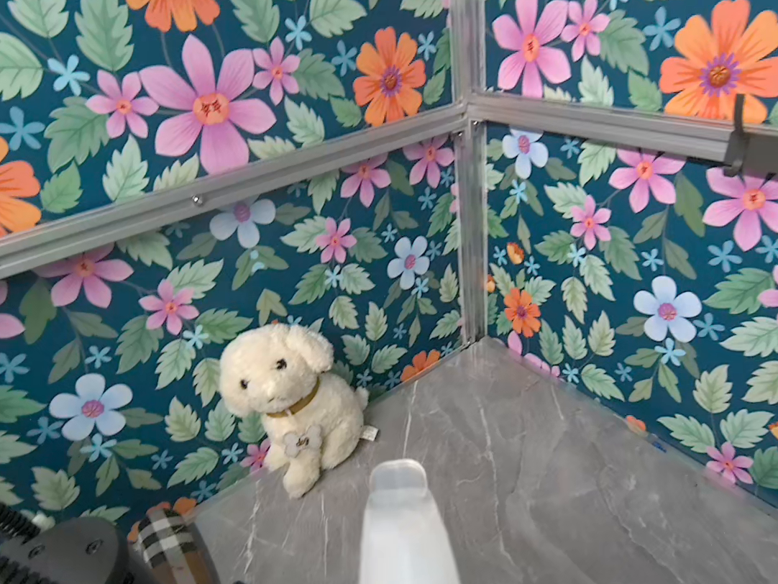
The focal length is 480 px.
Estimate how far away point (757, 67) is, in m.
0.456
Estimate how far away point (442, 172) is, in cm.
79.0
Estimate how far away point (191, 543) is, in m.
0.629
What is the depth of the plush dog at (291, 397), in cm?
67.3
